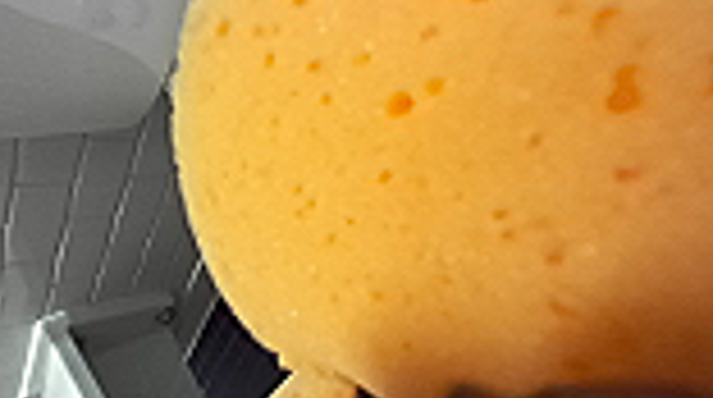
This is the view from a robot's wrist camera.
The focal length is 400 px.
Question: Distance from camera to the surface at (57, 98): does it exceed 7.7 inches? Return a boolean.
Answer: True

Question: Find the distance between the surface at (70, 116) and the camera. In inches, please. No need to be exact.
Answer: 15 inches

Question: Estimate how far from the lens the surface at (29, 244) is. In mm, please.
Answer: 599 millimeters

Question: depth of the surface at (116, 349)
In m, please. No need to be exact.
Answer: 0.86 meters

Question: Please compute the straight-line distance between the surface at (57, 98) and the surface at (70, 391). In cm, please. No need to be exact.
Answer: 55 centimeters

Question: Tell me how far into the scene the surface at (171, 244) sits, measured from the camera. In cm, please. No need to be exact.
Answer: 84 centimeters

